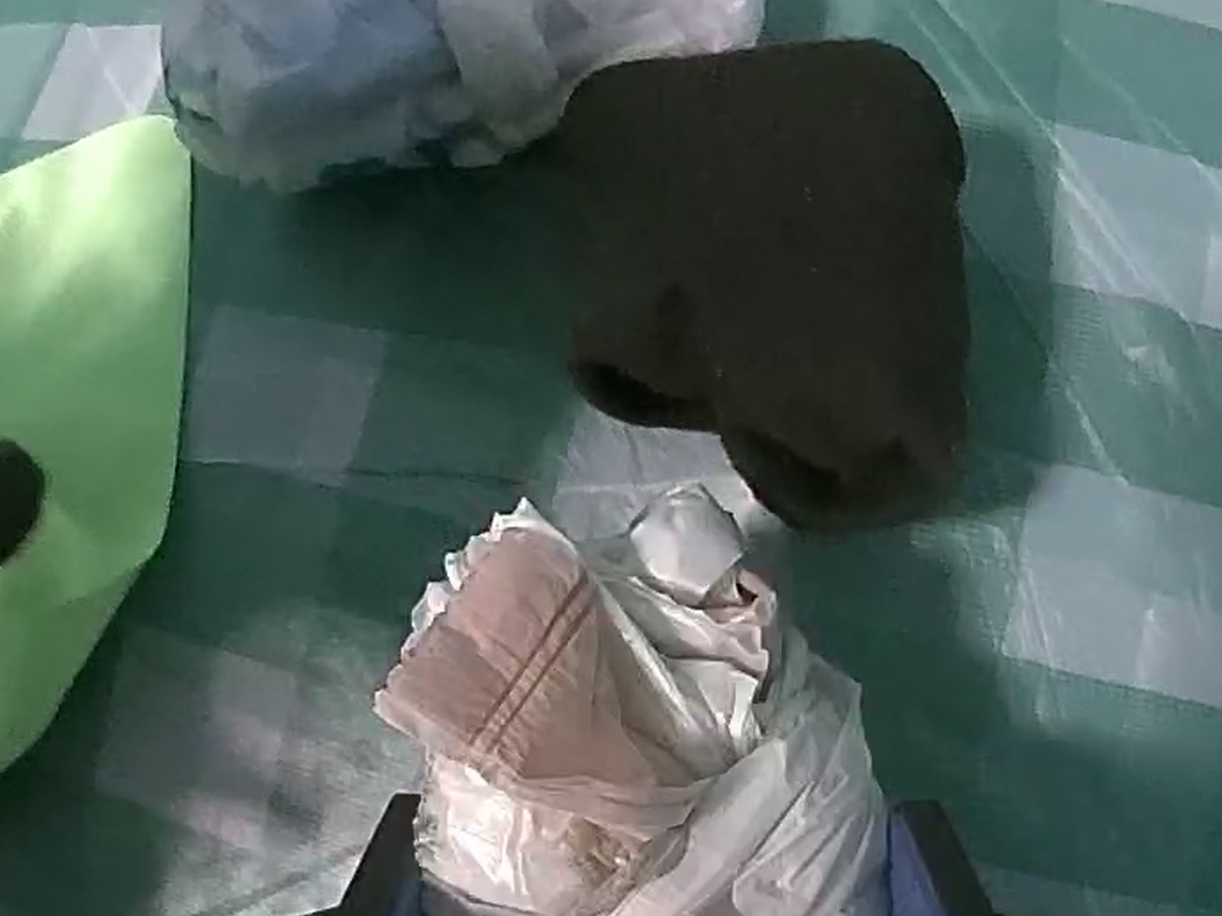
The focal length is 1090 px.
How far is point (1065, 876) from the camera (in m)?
0.14
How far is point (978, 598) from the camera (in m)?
0.15
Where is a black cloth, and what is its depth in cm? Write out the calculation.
Pixel: (763, 204)
Edges: (576, 302), (962, 274)
Span in pixels = √((962 - 576)² + (302 - 274)²) = 387 px
Real span ≈ 4.5 cm
Distance = focal length × real span / span in pixels = 1090 × 4.5 / 387 = 12.7 cm
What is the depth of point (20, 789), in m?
0.17
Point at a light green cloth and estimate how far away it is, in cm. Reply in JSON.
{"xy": [36, 322], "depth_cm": 17.3}
